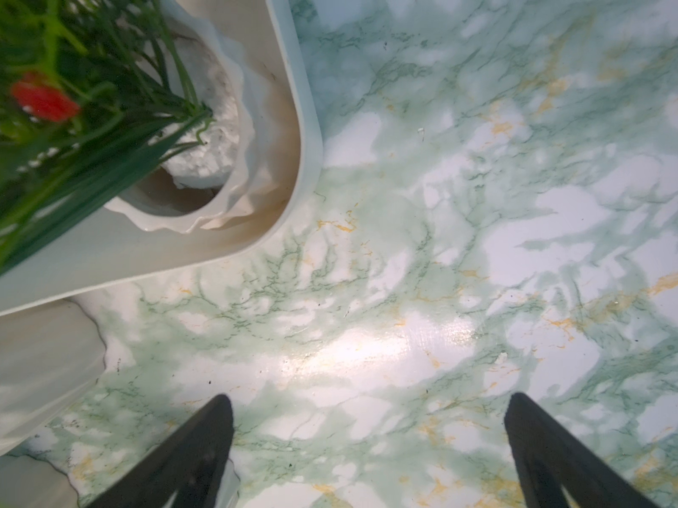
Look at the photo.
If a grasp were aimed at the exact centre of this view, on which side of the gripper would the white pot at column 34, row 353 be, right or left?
left
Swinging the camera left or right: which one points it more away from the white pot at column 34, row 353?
right
